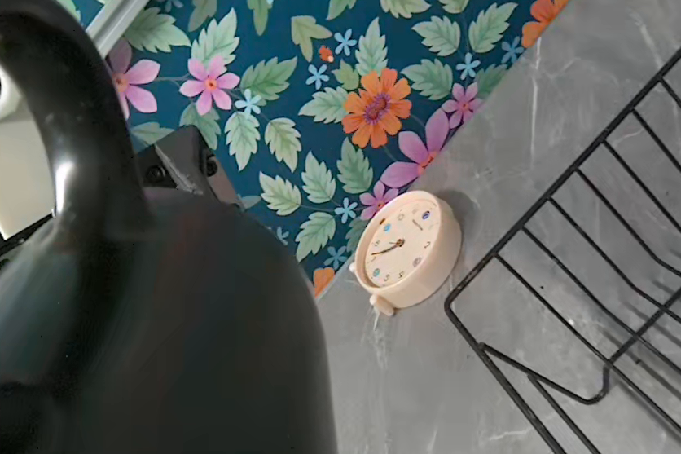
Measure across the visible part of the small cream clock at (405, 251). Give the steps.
Real span: about 12.9 cm
Endpoints: (358, 283), (457, 218)
Span in the image = sqrt((457 - 358)^2 + (283 - 218)^2) = 118 px
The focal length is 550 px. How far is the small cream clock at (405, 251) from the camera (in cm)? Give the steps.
Depth = focal length * real span / span in the image = 550 * 12.9 / 118 = 60.1 cm
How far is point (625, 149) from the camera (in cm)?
50.6
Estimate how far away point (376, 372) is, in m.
0.576
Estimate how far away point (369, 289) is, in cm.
59.7
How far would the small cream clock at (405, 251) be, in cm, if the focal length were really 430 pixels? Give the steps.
Depth = focal length * real span / span in the image = 430 * 12.9 / 118 = 47.0 cm
